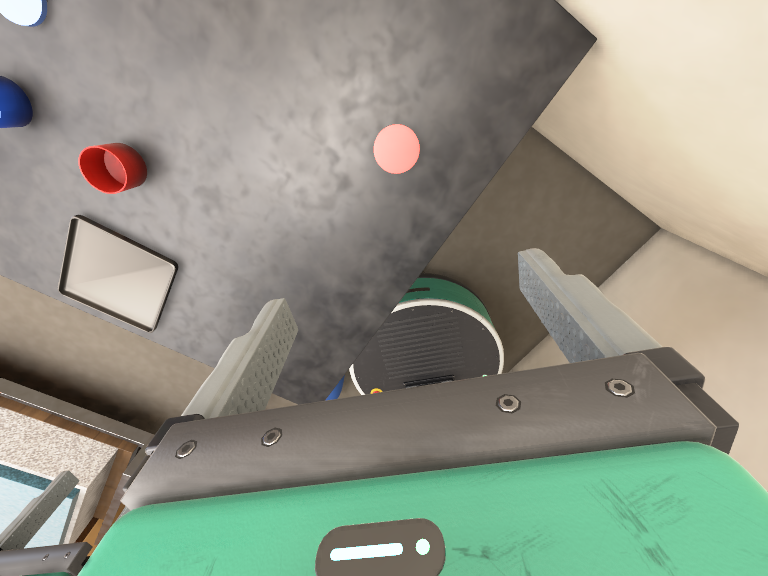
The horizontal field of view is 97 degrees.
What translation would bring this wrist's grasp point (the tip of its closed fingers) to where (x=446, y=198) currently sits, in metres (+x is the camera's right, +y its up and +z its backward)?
(0.083, 0.133, -0.332)

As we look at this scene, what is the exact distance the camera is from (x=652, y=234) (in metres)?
1.286

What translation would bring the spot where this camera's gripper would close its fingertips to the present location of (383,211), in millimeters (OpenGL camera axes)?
(-9, 116, -343)

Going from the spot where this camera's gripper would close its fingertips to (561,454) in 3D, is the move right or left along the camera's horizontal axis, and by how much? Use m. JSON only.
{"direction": "right", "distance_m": 0.023}

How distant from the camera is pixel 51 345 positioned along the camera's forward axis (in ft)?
5.283

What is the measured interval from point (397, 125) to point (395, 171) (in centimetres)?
5.8

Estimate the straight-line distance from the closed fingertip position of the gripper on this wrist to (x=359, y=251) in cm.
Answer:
38.2

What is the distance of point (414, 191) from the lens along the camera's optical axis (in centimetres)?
49.3

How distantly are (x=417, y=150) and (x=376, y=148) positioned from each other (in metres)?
0.055

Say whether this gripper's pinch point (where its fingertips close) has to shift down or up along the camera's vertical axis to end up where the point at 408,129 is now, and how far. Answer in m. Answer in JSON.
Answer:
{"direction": "up", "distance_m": 0.211}

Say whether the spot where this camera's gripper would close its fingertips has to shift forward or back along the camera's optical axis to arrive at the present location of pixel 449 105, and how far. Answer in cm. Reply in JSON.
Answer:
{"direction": "forward", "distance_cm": 27.5}

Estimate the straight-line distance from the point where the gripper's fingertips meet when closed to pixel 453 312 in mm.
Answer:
1018

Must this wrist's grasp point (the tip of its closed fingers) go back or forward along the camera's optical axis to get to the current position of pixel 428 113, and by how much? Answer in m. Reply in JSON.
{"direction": "forward", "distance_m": 0.280}

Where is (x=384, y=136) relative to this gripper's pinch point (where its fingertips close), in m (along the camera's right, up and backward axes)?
(-0.007, 0.203, -0.287)

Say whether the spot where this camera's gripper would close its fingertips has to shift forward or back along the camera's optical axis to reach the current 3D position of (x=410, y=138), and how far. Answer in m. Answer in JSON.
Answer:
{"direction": "forward", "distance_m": 0.287}

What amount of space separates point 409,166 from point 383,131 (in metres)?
0.057

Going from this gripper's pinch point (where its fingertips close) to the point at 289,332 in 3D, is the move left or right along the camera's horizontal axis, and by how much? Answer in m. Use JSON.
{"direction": "left", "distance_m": 0.053}

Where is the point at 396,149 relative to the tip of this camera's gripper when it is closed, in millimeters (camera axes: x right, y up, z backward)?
(9, 189, -294)

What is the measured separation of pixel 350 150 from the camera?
468 millimetres

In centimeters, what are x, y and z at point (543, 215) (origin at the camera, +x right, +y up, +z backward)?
(59.0, 26.8, -126.1)
